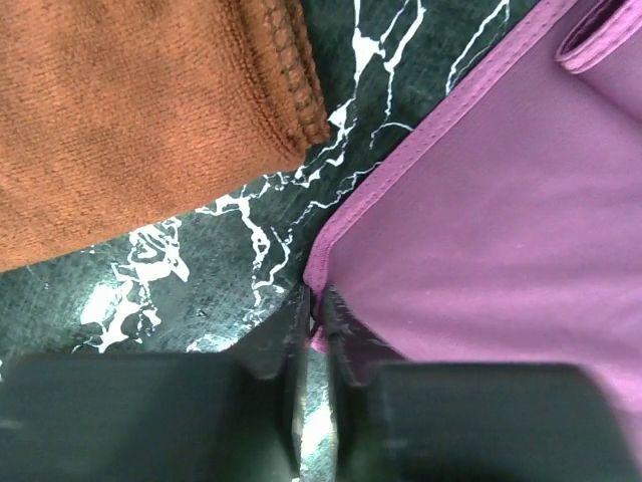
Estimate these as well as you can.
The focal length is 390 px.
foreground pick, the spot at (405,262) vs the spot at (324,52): The spot at (324,52)
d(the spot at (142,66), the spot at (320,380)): 5.3 in
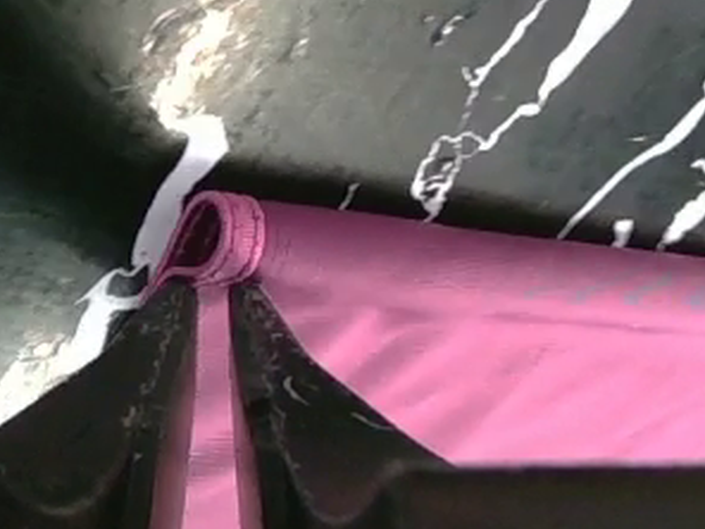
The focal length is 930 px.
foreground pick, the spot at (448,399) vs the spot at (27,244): The spot at (27,244)
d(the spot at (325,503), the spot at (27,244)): 3.1 in
